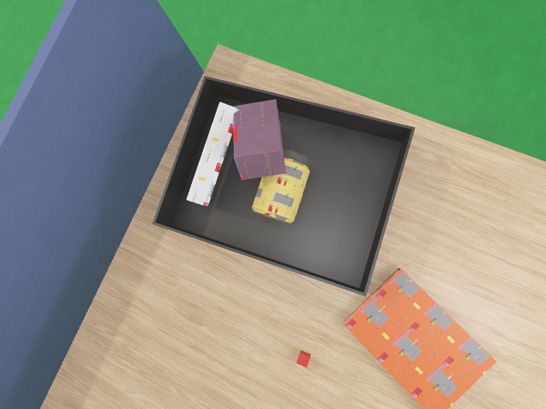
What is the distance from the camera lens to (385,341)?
59.2 cm

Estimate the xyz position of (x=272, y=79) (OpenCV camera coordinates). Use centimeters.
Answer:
(-0.1, -26.2, 71.4)

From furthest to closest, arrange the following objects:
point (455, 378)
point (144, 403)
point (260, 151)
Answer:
point (144, 403)
point (455, 378)
point (260, 151)

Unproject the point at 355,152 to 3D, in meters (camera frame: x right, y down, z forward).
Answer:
(0.161, -0.101, 0.665)

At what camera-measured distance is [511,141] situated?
1.442m

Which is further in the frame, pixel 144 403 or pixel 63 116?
pixel 144 403

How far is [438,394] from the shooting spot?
57.0 cm

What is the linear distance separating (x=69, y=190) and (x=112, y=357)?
347mm

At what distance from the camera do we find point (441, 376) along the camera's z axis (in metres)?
0.573

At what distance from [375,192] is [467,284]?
0.228m

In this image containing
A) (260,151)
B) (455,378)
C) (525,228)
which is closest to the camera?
(260,151)

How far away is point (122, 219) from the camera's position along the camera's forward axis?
0.901 metres

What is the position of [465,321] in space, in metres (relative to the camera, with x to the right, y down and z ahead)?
(0.340, 0.207, 0.600)

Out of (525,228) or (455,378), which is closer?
(455,378)

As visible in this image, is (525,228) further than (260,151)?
Yes

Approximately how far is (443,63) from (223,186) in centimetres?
134.1

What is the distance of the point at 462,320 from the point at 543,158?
3.941ft

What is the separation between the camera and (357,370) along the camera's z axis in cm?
61.5

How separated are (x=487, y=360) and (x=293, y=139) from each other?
0.517 metres

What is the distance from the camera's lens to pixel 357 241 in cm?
64.2

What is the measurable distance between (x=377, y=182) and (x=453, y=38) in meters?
1.289

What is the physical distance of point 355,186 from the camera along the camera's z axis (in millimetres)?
657

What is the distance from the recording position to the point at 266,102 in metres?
0.594
